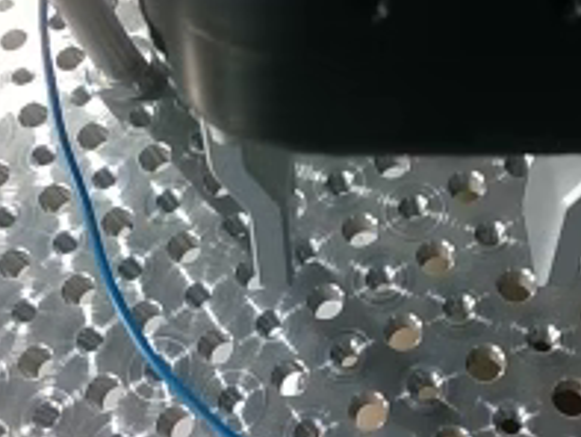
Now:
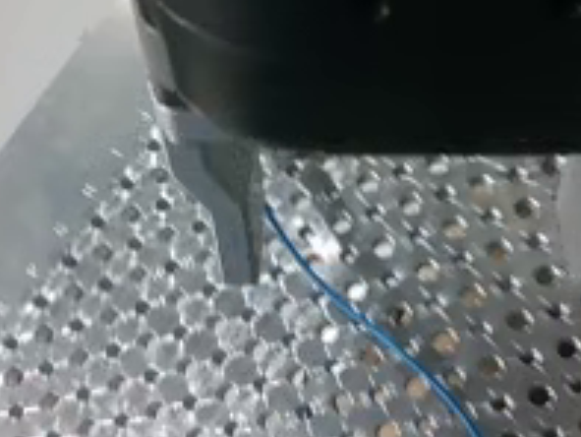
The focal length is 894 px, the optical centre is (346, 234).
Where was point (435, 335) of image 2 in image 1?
[387, 331]
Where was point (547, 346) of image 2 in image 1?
[564, 318]
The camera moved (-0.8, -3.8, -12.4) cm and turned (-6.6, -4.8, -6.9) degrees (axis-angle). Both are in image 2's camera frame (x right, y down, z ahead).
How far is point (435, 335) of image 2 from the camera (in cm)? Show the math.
Match in image 1: (387, 331)
Lens distortion: small
Corrected for the turn = (387, 331) rotated by (6.6, 4.8, 6.9) degrees = (456, 237)
Disparity in y = 237 - 335 = -98 px
Pixels from centre = 237 - 234 = 3 px
Depth = (focal length × move down - pixels from centre × move ahead) / disparity = (894 × (-3.8) - 3 × (-12.4)) / (-98) = (-3397.2 - (-37.2)) / (-98) = -3360 / (-98) = 34.3 cm
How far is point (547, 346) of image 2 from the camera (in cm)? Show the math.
Match in image 1: (564, 318)
Lens distortion: small
Corrected for the turn = (564, 318) rotated by (6.6, 4.8, 6.9) degrees = (638, 246)
Disparity in y = 246 - 346 = -100 px
Pixels from centre = 246 - 234 = 12 px
Depth = (focal length × move down - pixels from centre × move ahead) / disparity = (894 × (-3.8) - 12 × (-12.4)) / (-100) = (-3397.2 - (-148.8)) / (-100) = -3248.4 / (-100) = 32.5 cm
